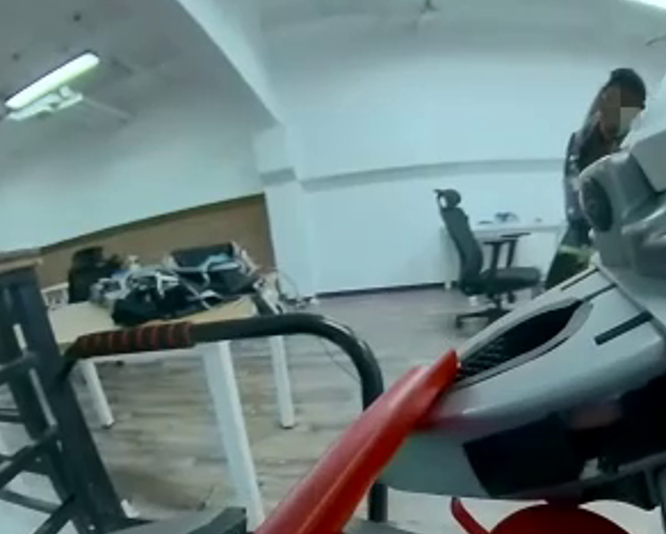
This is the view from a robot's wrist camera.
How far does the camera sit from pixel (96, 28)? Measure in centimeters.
about 267.9 cm

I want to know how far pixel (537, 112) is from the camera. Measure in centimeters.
about 396.5 cm

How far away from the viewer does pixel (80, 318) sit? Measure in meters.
about 1.066 m

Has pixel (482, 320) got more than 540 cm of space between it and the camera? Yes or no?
no

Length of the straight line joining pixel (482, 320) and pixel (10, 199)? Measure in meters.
about 6.751 m

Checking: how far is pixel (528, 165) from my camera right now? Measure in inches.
about 162.2 in

